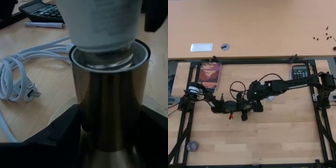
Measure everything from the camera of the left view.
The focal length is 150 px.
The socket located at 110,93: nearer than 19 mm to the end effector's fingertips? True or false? false
